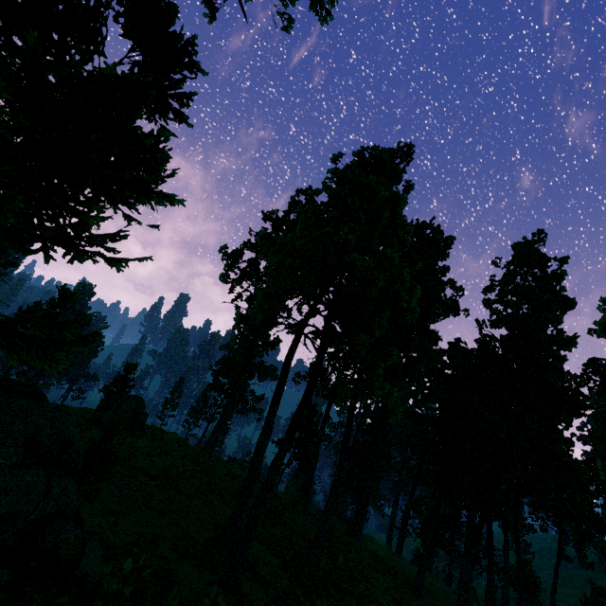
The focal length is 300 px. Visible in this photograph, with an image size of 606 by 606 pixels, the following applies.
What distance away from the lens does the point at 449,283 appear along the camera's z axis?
4069 cm

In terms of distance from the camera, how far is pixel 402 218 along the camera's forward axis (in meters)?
21.6

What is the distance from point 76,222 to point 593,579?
127 metres

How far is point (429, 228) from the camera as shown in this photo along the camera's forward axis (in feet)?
152

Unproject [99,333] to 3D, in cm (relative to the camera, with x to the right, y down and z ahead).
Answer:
(-585, 89, 873)

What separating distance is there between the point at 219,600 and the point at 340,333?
1188 cm

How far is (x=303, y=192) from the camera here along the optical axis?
3606 cm

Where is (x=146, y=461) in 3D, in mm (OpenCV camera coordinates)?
(-10538, 10665, 20375)

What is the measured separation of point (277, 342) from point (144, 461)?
11.9 metres

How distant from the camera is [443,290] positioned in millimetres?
42875

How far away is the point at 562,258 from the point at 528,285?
17.8 ft

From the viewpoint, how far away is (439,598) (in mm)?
27578

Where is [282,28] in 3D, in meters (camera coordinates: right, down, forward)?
(-1.72, -23.13, 25.56)

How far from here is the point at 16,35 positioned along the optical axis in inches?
268

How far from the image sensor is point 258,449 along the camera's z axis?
57.7 ft

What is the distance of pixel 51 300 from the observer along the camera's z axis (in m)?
30.2

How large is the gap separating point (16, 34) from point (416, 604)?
36.3 metres
